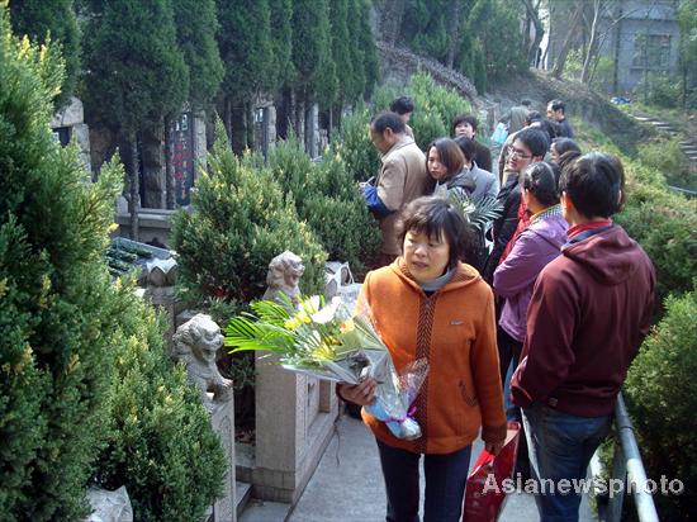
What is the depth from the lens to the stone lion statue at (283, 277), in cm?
376.4
